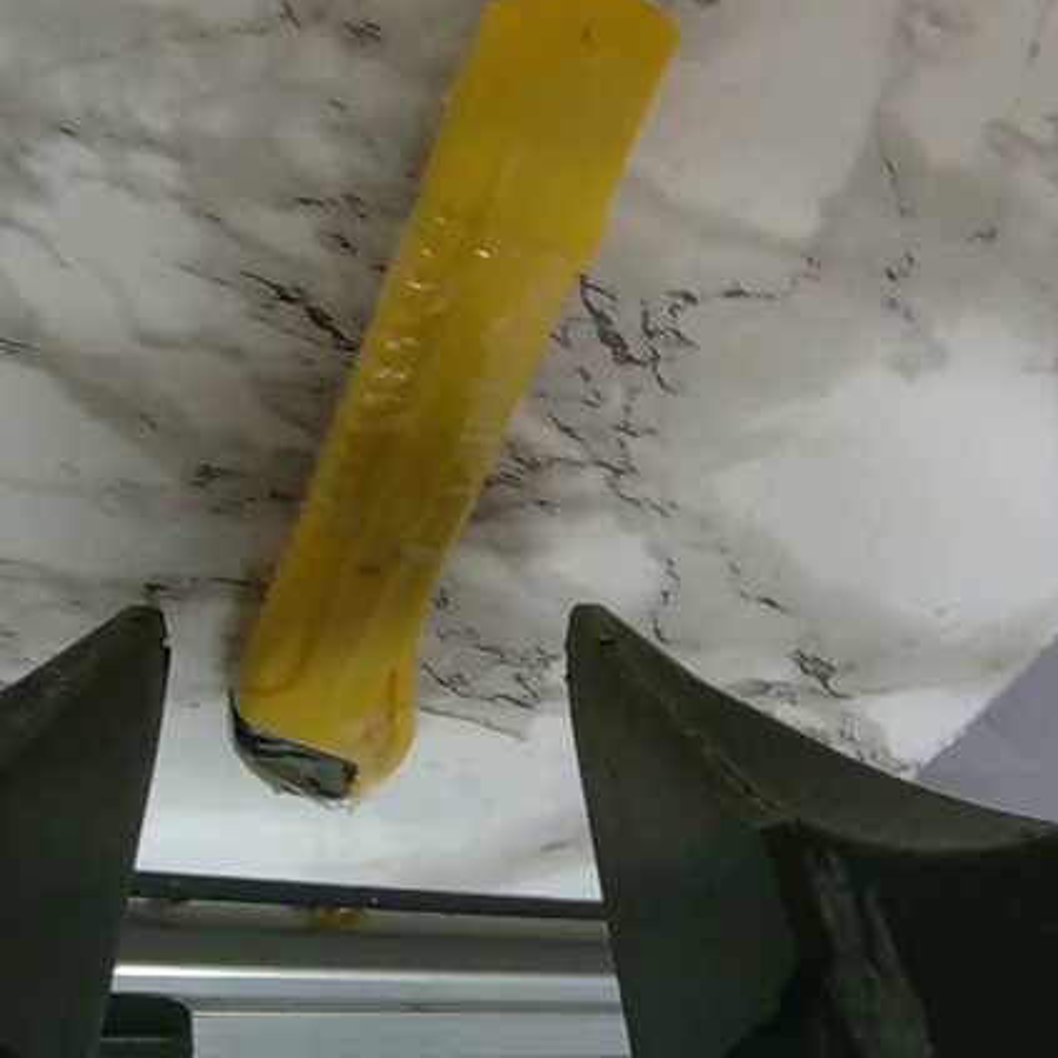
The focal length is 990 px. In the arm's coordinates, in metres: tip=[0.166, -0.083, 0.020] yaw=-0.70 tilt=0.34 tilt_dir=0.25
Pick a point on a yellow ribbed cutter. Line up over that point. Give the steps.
Yellow ribbed cutter: pixel (559, 83)
Where the gripper would land: (366, 632)
Gap right in the picture ≈ 0.024 m
Gap up in the picture ≈ 0.077 m
Picture right, in the arm's axes = (cos(yaw), sin(yaw)) = (cos(-0.70), sin(-0.70)) = (0.765, -0.644)
Picture up, in the arm's axes = (-sin(yaw), cos(yaw)) = (0.644, 0.765)
Move = gap right · picture right + gap up · picture up = 0.024 · (0.765, -0.644) + 0.077 · (0.644, 0.765) = (0.068, 0.043) m
Target = tip + move = (0.166, -0.083) + (0.068, 0.043) = (0.234, -0.040) m
Length of the move = √(0.068² + 0.043²) = 0.080 m
Lined up before moving (within 0.02 m)? 0.080 ≥ 0.02, so no
